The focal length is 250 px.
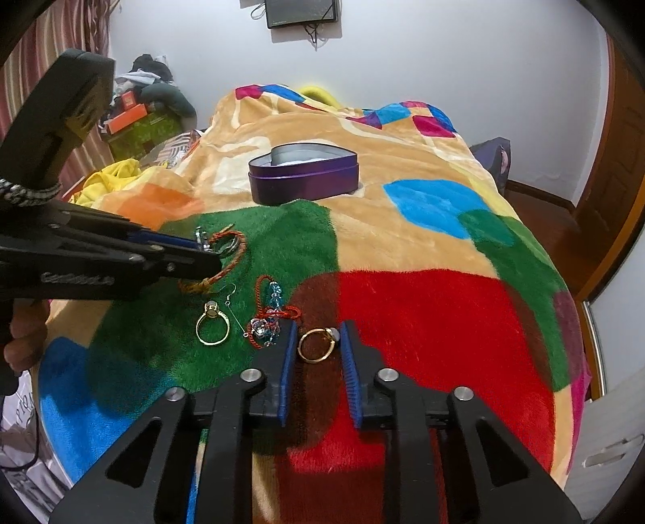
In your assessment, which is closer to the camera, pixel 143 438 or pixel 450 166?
pixel 143 438

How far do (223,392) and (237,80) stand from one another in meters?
1.793

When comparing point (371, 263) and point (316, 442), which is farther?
point (371, 263)

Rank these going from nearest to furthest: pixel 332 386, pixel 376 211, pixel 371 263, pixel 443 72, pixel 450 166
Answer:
pixel 332 386 < pixel 371 263 < pixel 376 211 < pixel 450 166 < pixel 443 72

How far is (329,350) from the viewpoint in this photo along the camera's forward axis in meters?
0.112

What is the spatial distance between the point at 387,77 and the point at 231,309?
151.8 cm

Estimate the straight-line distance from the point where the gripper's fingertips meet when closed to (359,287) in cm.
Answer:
3.5

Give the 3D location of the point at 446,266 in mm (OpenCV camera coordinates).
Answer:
(78, 0, 133)

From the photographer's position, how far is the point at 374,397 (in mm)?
70

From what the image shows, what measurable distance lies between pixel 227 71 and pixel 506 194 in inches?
80.15

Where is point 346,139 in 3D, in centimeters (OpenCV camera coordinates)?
(4.5, -17.9, 31.8)

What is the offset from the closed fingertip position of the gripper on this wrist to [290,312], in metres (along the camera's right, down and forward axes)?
(-0.013, -0.013, 0.000)

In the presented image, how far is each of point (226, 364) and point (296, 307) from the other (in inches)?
1.85

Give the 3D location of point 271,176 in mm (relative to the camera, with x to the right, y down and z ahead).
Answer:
(-35, -75, 196)

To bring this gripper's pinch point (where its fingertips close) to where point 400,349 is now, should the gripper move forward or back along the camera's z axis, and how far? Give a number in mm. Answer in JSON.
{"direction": "back", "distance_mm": 24}

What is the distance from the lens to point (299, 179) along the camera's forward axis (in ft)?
0.649

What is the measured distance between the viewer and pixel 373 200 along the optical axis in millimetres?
206

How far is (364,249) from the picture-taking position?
15.0 cm

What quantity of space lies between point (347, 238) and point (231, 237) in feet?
0.284

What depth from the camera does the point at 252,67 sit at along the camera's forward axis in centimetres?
116.8

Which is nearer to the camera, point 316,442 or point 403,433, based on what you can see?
point 403,433

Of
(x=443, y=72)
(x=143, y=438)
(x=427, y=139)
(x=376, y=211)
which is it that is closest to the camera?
(x=143, y=438)

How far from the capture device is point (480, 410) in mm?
54

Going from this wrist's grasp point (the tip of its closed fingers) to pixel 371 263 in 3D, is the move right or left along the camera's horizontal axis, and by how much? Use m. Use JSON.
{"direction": "right", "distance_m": 0.032}

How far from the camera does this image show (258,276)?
14.9 cm

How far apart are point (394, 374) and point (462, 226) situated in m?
0.146

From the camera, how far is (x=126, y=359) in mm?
104
